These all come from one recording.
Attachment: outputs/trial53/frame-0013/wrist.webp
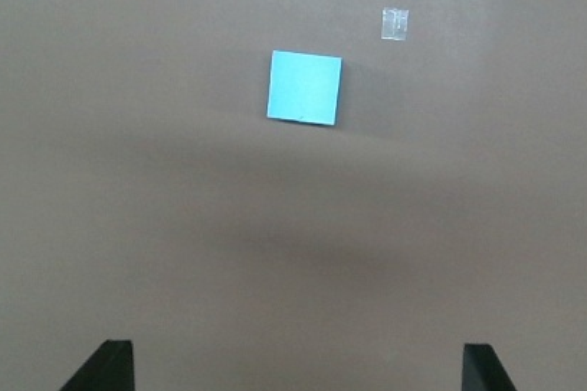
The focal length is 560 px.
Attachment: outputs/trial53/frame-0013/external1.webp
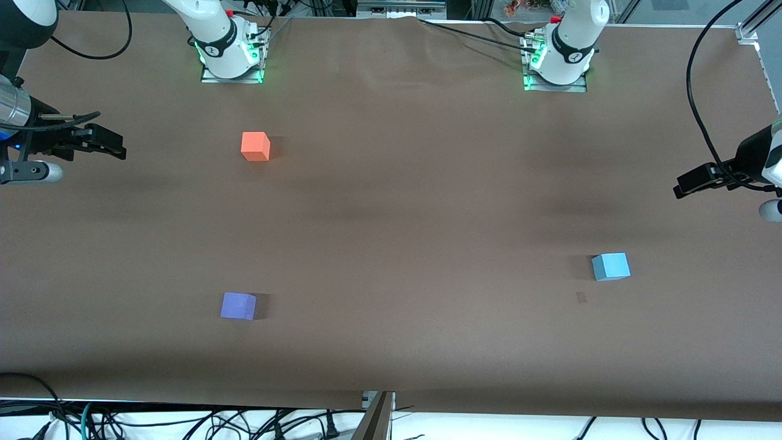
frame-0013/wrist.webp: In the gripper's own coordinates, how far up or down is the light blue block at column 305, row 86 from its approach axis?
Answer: In the wrist camera image, the vertical offset of the light blue block at column 305, row 86 from the gripper's pointing line is 8.3 centimetres up.
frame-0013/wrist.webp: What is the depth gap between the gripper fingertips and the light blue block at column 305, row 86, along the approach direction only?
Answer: The approach-axis offset between the TCP and the light blue block at column 305, row 86 is 37.9 centimetres.
